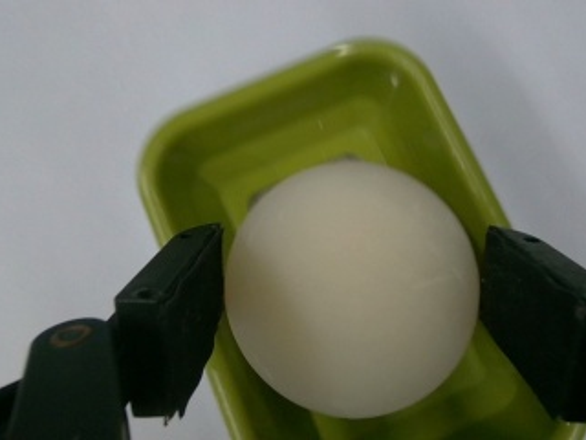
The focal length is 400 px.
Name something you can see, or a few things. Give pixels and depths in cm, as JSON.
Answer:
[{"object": "ball", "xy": [350, 290], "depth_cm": 9.5}, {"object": "green tray", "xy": [200, 165], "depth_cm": 13.2}]

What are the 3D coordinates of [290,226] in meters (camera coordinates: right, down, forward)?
(0.000, 0.002, 0.100)

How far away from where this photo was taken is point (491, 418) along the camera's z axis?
11.5cm

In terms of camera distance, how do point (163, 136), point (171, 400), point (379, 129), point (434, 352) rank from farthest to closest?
point (379, 129) > point (163, 136) > point (434, 352) > point (171, 400)

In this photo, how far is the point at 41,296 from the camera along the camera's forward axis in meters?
0.150

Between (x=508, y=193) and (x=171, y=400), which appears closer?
(x=171, y=400)

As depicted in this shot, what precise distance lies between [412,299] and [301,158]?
2.71 inches

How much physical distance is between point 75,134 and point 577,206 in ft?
0.630

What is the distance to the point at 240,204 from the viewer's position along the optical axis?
14.1 centimetres

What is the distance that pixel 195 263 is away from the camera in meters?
0.079

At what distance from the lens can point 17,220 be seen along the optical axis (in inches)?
6.14

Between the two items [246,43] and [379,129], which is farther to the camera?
[246,43]

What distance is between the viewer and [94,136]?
15.9cm

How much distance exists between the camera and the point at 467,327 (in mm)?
87

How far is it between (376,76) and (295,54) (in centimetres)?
4.6

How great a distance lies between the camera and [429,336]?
0.306ft

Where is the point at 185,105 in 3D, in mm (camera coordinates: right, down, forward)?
(-42, -45, 158)
